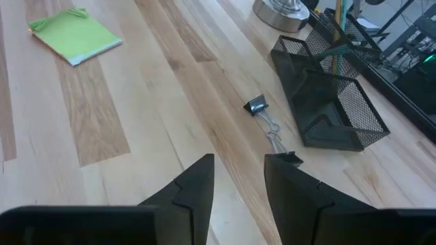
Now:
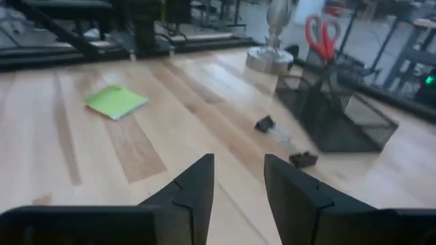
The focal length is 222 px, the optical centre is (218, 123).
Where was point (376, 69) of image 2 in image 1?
[385, 31]
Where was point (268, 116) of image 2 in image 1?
[263, 95]
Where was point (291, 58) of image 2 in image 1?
[307, 14]
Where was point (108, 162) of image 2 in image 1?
[57, 131]
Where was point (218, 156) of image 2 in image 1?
[194, 140]
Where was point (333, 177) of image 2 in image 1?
hidden
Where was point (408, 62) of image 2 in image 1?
[418, 33]
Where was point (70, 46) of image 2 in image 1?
out of view
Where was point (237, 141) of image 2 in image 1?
[220, 122]
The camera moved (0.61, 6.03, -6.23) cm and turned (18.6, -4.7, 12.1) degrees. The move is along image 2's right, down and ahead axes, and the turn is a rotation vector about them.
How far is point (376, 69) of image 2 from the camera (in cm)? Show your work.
Match in image 1: (385, 31)
Lens distortion: small
With the camera's turn undone = (385, 31) rotated by (-18.6, 4.7, -12.1) degrees = (381, 72)
Parallax in x = 381 - 376 = 5 px, too small to triangulate
Estimated depth ≈ 299.6 cm
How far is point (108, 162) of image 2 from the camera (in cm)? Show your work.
Match in image 1: (57, 131)
Lens distortion: small
With the camera's turn undone = (57, 131) rotated by (-18.6, 4.7, -12.1) degrees = (83, 238)
Parallax in y = 238 - 162 = 76 px
Pixels from centre = 238 - 123 = 115 px
Depth = (focal length * move down - pixels from centre * move ahead) / parallax = (222 * 6.03 - 115 * (-6.23)) / 76 = (1338.66 - (-716.45)) / 76 = 2055.11 / 76 = 27.0 cm
